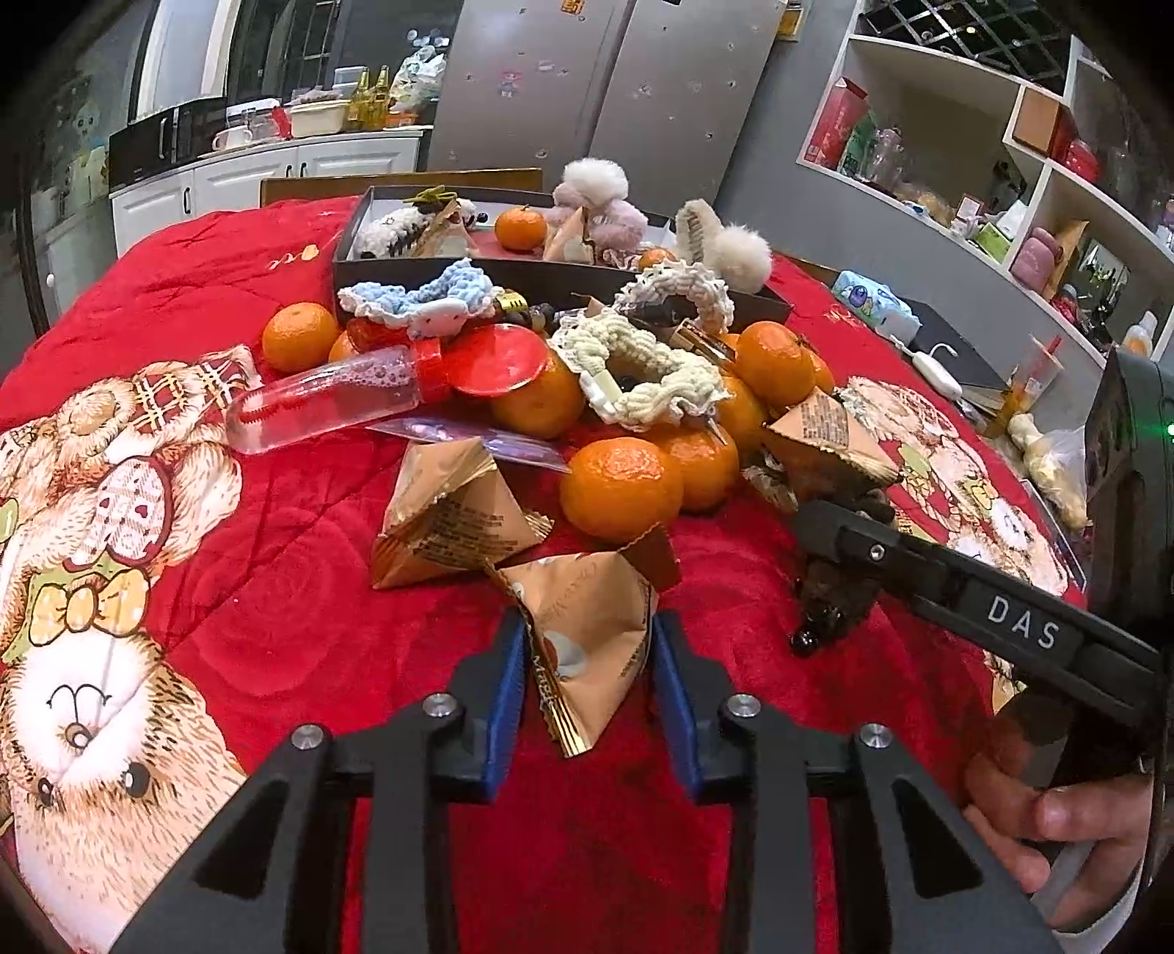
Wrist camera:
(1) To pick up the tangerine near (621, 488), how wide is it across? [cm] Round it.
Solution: 4
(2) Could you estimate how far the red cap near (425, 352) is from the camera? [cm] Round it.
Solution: 14
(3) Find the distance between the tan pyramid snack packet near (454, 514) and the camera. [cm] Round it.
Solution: 11
